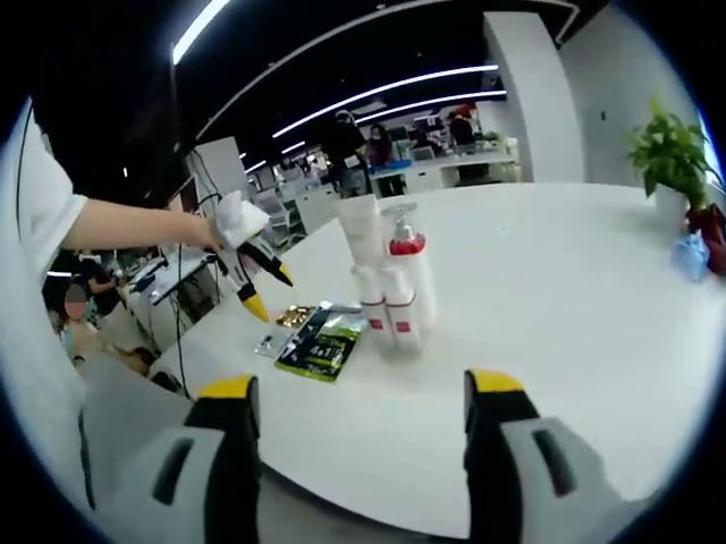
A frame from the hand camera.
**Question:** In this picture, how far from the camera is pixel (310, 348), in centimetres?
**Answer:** 33.3 centimetres.

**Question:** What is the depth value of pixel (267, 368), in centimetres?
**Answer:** 31.9 centimetres.

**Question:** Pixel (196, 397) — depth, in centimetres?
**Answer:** 28.2 centimetres.

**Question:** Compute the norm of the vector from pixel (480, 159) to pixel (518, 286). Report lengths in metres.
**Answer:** 2.432 metres.

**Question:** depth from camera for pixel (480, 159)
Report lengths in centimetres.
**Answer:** 213.7 centimetres.

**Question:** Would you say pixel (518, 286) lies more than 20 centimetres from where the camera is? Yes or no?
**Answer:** Yes.

